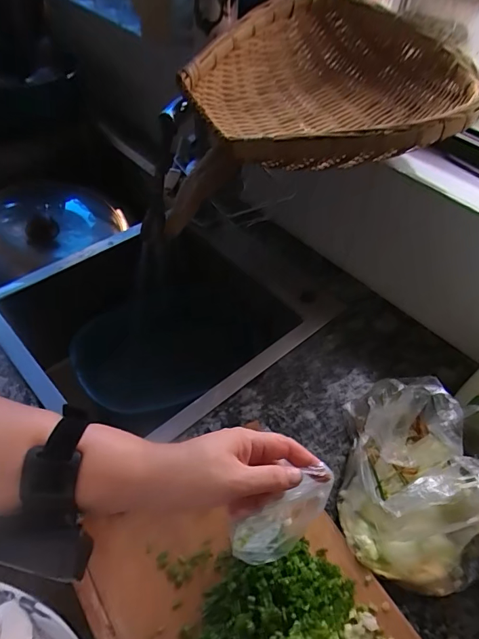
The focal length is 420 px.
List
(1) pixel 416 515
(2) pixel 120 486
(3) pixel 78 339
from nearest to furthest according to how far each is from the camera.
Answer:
1. (2) pixel 120 486
2. (1) pixel 416 515
3. (3) pixel 78 339

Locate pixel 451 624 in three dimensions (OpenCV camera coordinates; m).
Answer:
(0.216, 0.311, 0.416)

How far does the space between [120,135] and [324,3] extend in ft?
1.659

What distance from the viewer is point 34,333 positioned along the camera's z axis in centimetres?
73.6

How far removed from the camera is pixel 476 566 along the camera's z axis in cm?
42.1

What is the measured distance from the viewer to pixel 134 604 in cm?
38.9

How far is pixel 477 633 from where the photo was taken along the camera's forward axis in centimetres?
41.3

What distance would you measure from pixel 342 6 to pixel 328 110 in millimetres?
155

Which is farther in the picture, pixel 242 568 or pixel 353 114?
pixel 353 114

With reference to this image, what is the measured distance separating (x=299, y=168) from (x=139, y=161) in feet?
1.627

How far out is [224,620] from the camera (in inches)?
14.60

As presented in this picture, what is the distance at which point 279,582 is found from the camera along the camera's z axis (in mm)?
388

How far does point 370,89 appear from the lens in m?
0.701

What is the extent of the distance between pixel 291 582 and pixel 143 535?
15.6 cm

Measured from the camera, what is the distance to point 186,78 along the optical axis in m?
0.560

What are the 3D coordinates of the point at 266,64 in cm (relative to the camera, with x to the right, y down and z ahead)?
(4.2, -39.7, 68.1)

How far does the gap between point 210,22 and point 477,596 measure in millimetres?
956

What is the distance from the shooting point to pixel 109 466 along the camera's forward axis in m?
0.291

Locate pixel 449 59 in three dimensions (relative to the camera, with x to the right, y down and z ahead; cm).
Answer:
(28.8, -35.5, 60.1)

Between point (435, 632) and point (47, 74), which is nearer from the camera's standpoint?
point (435, 632)

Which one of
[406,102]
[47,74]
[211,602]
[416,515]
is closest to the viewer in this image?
[211,602]

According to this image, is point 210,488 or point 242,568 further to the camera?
point 242,568
